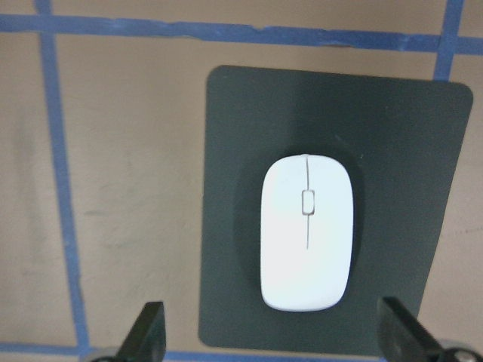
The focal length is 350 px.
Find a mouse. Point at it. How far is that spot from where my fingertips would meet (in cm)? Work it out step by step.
Where the fingertips would meet: at (269, 308), depth ≈ 16.0 cm
Mouse: at (307, 199), depth ≈ 21.8 cm
Ahead = object depth - fingertip depth = 21.8 - 16.0 = 5.8 cm
Right of the fingertips ≈ 2.8 cm
Down from the fingertips ≈ -4.7 cm
Total distance = √(ahead² + right² + down²) = √(5.8² + 2.8² + (-4.7)²) = 8.0 cm
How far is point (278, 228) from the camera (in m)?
0.221
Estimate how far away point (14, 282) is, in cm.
26.1
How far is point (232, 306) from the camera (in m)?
0.268
